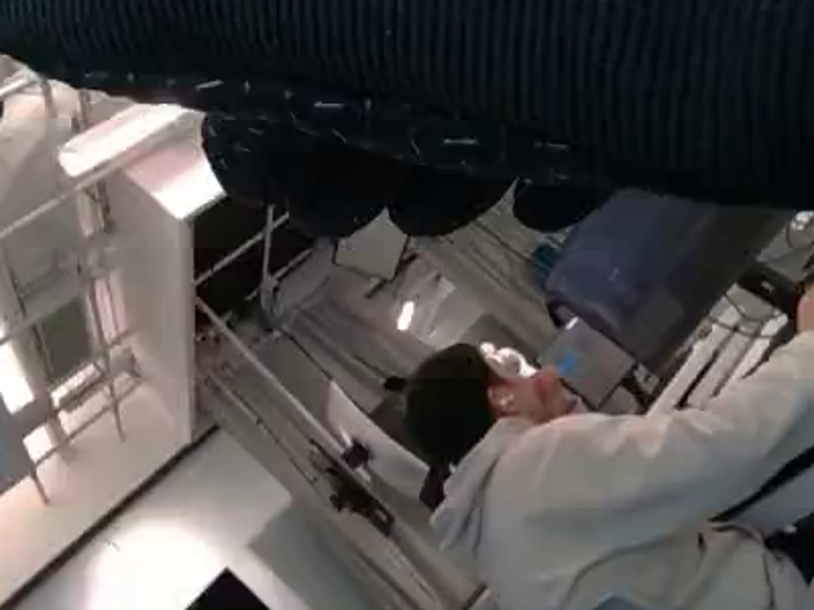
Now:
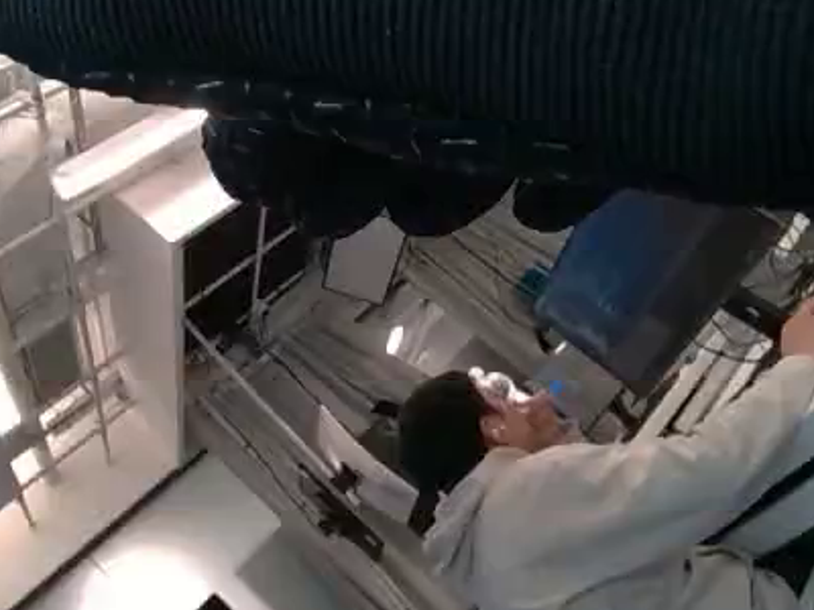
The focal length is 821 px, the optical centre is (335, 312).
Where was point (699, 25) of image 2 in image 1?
on the gripper
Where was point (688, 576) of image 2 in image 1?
[702, 552]
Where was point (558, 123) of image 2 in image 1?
on the gripper
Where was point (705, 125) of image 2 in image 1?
on the gripper
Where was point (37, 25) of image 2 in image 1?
on the gripper
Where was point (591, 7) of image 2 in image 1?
on the gripper
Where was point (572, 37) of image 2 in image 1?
on the gripper
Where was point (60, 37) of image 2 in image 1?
on the gripper
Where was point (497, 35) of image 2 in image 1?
on the gripper
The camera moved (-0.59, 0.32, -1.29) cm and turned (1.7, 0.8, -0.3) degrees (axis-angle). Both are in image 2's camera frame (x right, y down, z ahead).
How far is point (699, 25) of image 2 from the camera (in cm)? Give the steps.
In image 1: it moves with the camera, so can't triangulate
Depth ≈ 5.6 cm
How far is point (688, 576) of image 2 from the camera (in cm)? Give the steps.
In image 1: (702, 552)
Lens distortion: small
Without the rotation = (702, 552) rotated by (-1.7, -0.8, 0.3) degrees = (690, 579)
Parallax in y = 579 − 576 = 3 px, too small to triangulate
Depth ≈ 108.5 cm
